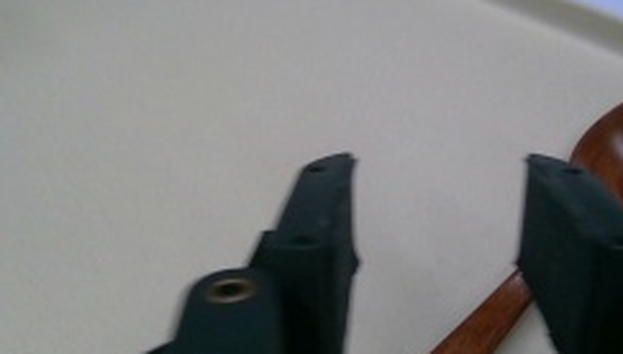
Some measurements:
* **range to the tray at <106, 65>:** 26 cm
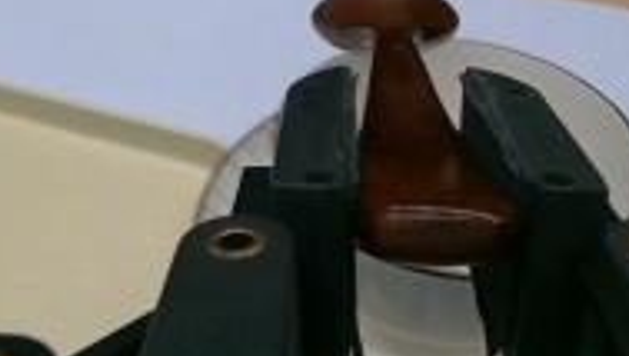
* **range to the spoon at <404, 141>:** 10 cm
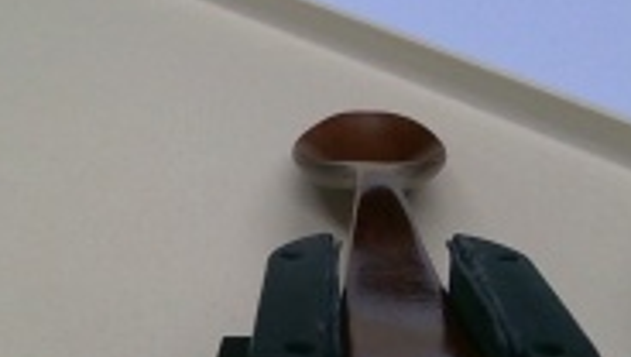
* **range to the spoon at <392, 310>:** 10 cm
